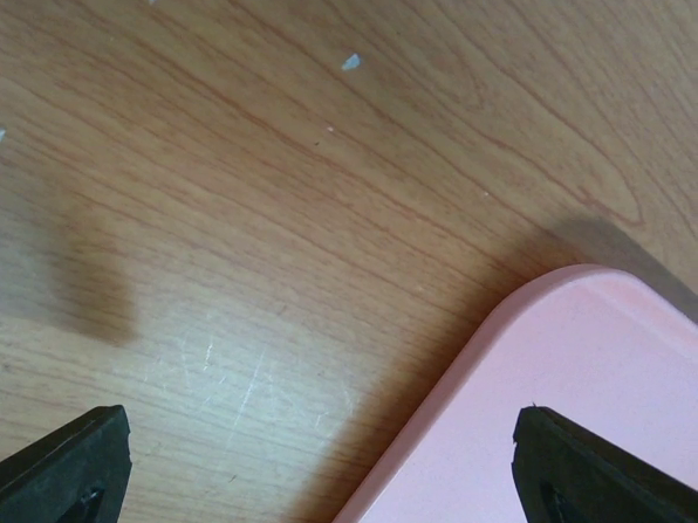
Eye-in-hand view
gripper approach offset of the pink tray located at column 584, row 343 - 60 millimetres.
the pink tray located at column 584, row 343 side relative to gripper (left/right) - Right.
